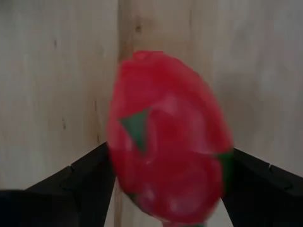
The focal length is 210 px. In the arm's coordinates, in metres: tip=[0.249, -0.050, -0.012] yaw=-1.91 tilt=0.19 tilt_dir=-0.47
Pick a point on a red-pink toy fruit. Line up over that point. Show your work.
Red-pink toy fruit: pixel (166, 136)
Where the gripper would land: (163, 151)
Offset right in the image ≈ -0.003 m
Offset up in the image ≈ 0.019 m
Image right, in the arm's axes = (cos(yaw), sin(yaw)) = (cos(-1.91), sin(-1.91)) = (-0.333, -0.943)
Image up, in the arm's axes = (-sin(yaw), cos(yaw)) = (0.943, -0.333)
Move = offset right × image right + offset up × image up = -0.003 × (-0.333, -0.943) + 0.019 × (0.943, -0.333) = (0.019, -0.003) m
Goal = tip + move = (0.249, -0.050) + (0.019, -0.003) = (0.268, -0.053) m
Distance to move = √(0.019² + (-0.003)²) = 0.019 m
Already lined up (within 0.02 m)? 0.019 < 0.02, so yes
